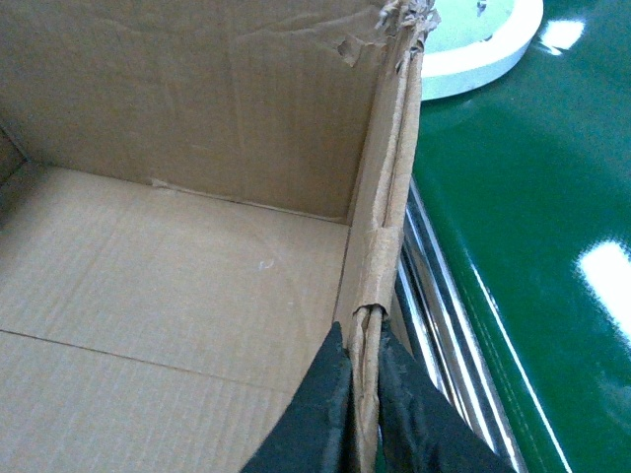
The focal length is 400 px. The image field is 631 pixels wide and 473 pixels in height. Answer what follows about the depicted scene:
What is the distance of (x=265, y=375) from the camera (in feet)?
0.856

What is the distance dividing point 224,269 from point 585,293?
320mm

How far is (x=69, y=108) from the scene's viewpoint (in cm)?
28.3

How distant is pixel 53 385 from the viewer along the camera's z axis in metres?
0.249

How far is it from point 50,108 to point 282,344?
24.0 cm

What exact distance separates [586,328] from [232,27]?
0.358 metres

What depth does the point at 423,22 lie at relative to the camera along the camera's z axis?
0.564 ft

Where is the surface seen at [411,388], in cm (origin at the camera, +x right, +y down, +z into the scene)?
(1.7, 2.7, 7.4)

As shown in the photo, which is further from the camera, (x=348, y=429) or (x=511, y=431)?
(x=511, y=431)

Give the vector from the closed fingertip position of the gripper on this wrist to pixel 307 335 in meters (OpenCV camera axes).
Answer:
(-0.020, 0.042, 0.178)

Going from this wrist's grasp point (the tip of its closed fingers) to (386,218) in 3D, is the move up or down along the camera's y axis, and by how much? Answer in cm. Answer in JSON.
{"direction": "up", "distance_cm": 3.0}

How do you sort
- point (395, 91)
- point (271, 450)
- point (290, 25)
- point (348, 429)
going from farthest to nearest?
point (290, 25)
point (395, 91)
point (348, 429)
point (271, 450)

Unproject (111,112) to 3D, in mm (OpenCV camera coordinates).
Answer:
(-149, -94, 279)

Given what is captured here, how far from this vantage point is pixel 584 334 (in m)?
0.334

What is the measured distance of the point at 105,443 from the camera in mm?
231

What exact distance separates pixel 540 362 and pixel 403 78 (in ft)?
0.887

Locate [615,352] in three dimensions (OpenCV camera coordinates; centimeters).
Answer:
(24.5, 9.0, 32.8)

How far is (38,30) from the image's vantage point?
0.235 meters

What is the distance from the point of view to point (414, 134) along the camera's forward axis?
13.6 centimetres

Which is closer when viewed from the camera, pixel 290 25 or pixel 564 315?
pixel 290 25

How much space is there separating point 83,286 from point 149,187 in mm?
99

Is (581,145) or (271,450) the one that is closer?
(271,450)

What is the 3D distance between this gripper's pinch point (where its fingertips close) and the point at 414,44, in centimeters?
12.8

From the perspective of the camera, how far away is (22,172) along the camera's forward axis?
0.340 meters

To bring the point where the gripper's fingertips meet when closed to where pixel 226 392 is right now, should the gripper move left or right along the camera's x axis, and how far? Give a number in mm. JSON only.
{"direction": "left", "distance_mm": 70}

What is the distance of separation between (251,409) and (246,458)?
0.091 ft

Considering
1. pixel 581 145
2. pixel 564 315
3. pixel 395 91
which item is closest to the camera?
pixel 395 91
